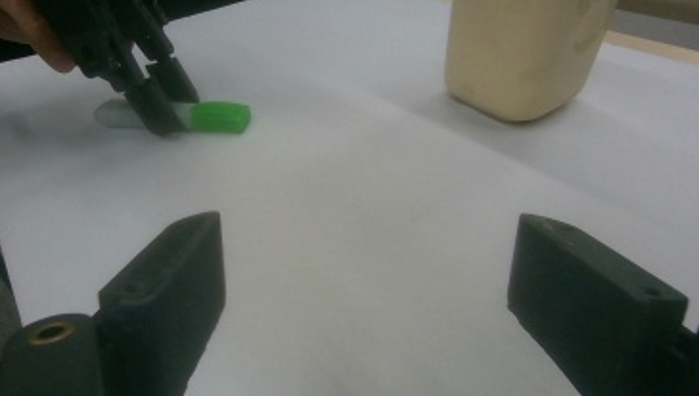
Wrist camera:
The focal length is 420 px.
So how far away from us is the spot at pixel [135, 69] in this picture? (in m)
0.259 metres

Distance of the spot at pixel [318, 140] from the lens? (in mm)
294 millimetres

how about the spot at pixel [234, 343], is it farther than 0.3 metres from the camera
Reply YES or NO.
NO

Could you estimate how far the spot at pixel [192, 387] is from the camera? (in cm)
16.2 centimetres

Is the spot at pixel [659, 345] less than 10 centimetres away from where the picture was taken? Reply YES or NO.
YES

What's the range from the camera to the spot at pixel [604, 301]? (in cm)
7.4 centimetres

